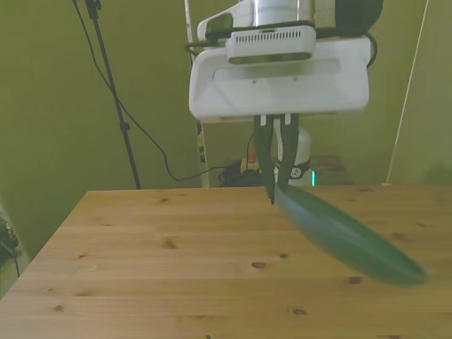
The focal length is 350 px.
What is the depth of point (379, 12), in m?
0.449
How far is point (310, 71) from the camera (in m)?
0.378
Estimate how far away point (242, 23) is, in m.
0.372
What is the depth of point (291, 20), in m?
0.360
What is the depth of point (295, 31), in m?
0.370
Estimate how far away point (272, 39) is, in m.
0.373
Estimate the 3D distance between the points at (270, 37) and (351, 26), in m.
0.090
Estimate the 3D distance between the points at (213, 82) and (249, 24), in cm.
7.2
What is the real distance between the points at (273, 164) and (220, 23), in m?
0.166
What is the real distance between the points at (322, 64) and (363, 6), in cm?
12.2
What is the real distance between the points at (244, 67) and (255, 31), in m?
0.039
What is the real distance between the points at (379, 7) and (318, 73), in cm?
15.6
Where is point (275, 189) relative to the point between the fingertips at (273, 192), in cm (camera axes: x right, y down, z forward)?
0.2, -0.2, -1.2
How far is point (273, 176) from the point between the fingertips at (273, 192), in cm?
2.2
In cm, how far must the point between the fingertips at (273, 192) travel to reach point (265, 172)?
2.6
